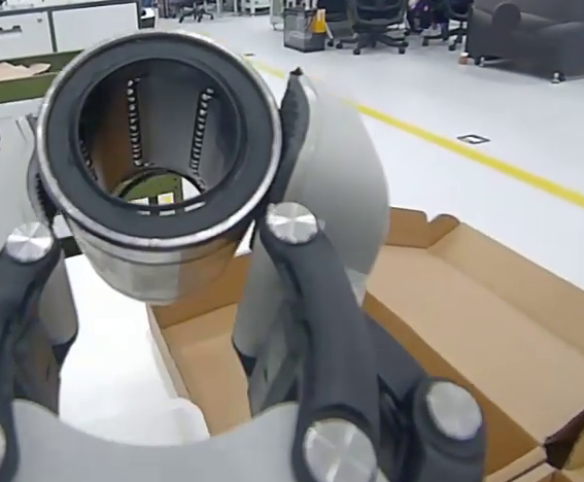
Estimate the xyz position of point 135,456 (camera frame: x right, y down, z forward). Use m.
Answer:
(-0.019, 0.026, 0.063)

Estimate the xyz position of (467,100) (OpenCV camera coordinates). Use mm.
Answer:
(1041, -836, 3113)

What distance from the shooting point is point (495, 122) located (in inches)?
109.25

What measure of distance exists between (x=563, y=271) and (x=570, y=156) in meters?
0.934

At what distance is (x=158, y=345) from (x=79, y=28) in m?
1.598

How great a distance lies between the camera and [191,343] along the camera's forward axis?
57.7cm

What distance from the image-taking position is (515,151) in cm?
246.2

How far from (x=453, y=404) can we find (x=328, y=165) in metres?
0.047

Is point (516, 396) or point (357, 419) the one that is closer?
point (357, 419)

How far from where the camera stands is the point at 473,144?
2.527 metres

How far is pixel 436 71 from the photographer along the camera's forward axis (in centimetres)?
371.2

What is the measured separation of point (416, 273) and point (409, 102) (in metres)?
2.691

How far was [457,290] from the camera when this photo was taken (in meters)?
0.628

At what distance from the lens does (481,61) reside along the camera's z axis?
12.992 ft

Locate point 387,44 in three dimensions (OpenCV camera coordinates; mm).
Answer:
(889, -1775, 4540)

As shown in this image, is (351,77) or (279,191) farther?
(351,77)

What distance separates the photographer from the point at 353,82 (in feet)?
11.536

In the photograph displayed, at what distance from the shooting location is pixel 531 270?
0.666 m

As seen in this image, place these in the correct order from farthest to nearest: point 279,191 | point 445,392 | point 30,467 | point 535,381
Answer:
point 535,381, point 279,191, point 445,392, point 30,467

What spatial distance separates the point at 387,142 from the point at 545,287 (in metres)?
2.008

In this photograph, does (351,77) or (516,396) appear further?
(351,77)

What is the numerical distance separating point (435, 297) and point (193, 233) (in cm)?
52.3

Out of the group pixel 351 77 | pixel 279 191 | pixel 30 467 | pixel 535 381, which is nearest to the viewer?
pixel 30 467
